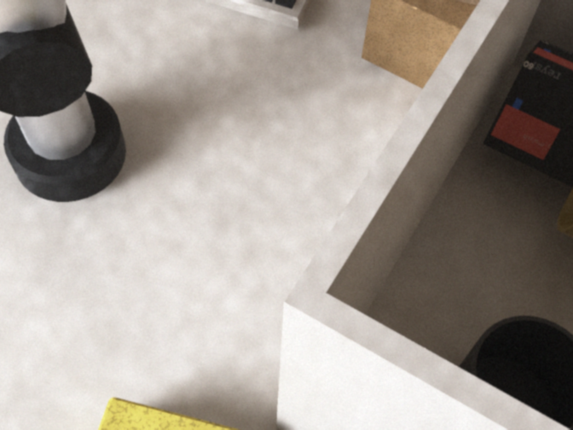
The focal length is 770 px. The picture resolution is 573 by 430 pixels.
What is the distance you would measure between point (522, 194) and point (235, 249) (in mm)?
226

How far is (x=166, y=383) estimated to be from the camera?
52.4 cm

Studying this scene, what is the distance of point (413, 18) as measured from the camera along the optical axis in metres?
0.59

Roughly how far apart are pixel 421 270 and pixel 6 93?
30.8 cm

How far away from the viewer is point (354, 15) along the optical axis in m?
0.69

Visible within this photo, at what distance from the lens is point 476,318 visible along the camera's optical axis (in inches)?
21.60

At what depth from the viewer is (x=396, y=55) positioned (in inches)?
25.03

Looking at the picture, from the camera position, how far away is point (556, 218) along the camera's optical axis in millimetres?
589

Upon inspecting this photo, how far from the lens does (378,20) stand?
2.018 feet

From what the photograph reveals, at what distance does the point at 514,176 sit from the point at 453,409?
1.102 ft

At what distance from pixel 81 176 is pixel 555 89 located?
34.3cm

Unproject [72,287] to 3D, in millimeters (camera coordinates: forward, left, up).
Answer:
(555, 153, -52)

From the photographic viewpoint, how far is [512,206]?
0.59m

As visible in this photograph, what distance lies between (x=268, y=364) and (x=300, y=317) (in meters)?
0.22

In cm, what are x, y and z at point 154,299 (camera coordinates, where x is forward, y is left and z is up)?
(55.2, 9.4, -6.1)

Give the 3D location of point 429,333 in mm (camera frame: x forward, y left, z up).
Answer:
(543, -100, -83)

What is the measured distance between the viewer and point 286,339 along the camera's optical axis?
1.166ft

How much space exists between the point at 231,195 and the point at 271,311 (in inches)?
3.94
